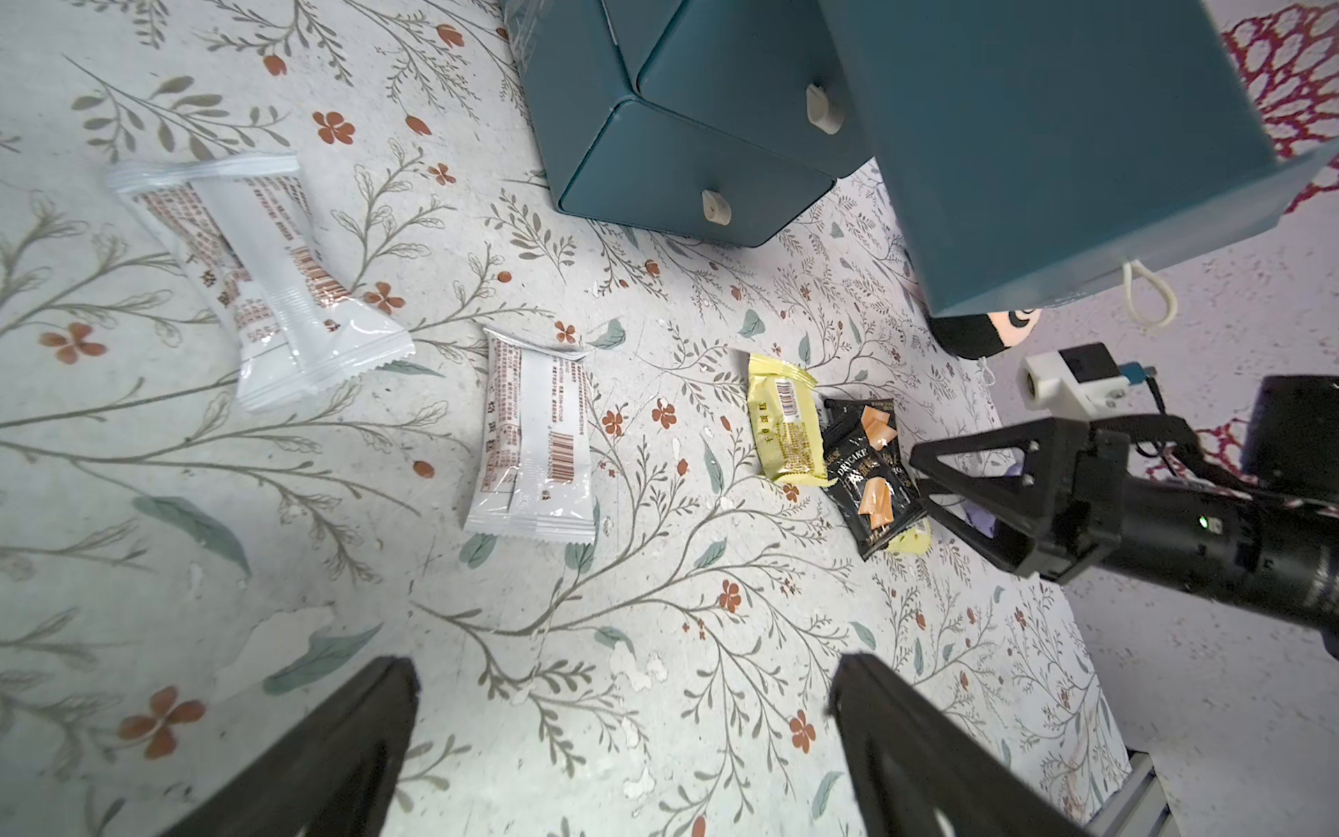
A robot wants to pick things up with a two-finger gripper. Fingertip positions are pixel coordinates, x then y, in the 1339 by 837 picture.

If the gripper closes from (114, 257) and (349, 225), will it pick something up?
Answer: Yes

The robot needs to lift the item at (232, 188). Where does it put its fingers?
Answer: [[166, 300], [356, 258]]

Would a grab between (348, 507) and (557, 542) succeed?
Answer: No

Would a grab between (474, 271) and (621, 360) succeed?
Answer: No

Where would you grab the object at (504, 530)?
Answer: [[459, 419], [600, 448]]

